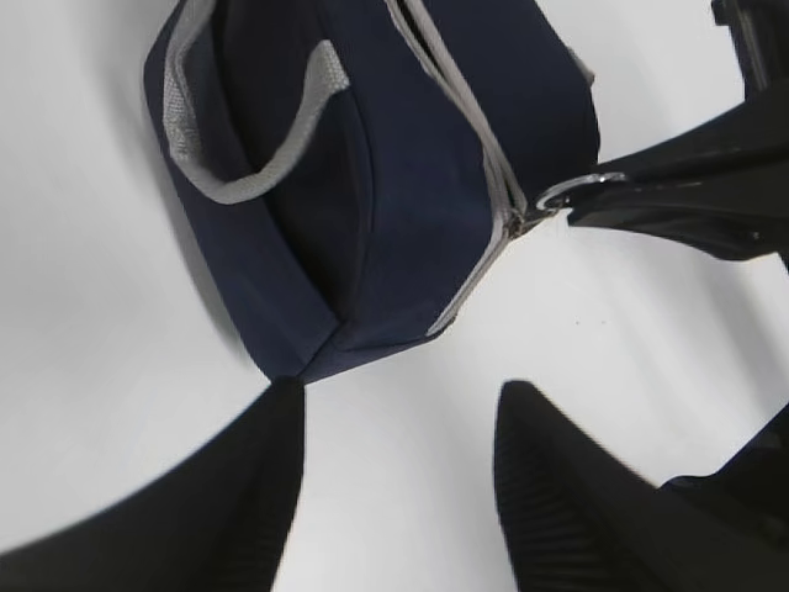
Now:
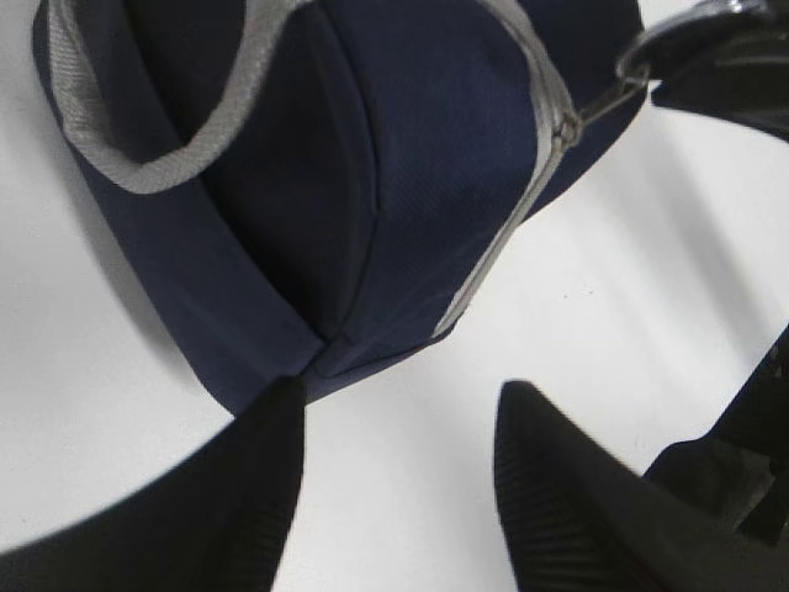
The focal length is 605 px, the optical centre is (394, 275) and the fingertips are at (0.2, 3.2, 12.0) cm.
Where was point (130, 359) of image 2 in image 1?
[198, 336]
